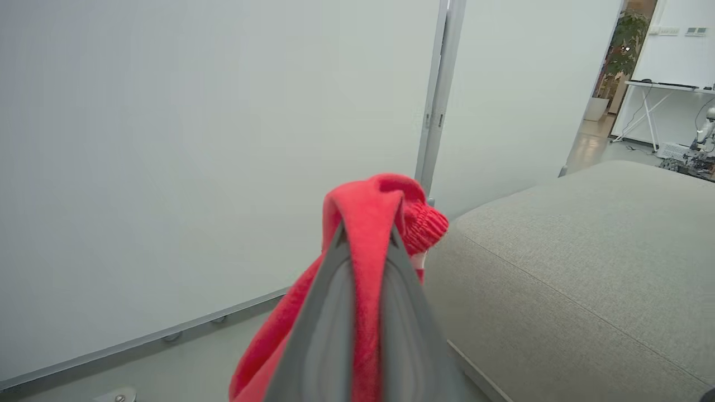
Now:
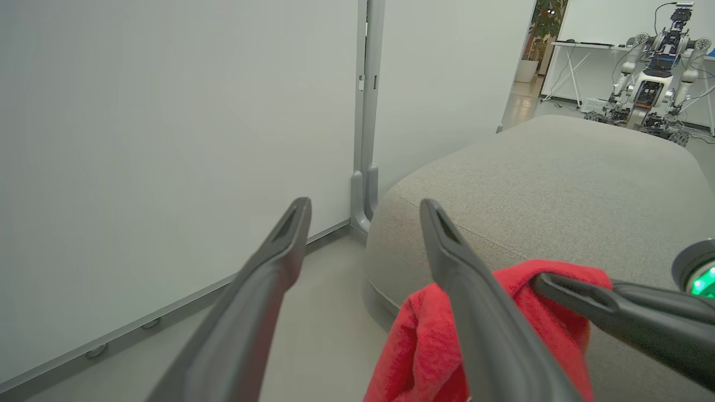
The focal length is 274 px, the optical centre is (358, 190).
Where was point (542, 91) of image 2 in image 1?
[612, 132]
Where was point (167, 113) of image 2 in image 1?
[266, 140]
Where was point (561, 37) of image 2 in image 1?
[635, 75]
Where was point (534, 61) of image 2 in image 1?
[604, 99]
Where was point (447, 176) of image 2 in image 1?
[509, 218]
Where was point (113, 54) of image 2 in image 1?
[235, 93]
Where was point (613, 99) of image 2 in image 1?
[696, 146]
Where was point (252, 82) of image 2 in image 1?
[335, 118]
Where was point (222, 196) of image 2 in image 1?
[296, 214]
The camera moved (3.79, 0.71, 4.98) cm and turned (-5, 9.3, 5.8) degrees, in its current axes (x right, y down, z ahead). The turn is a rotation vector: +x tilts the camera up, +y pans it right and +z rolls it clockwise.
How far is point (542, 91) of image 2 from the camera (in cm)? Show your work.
Same point in image 1: (612, 132)
Lens distortion: too large to triangulate
Depth by eye ~ 379.9 cm
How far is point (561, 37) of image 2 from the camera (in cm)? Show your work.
Same point in image 1: (635, 75)
Lens distortion: too large to triangulate
Depth by eye ~ 343.1 cm
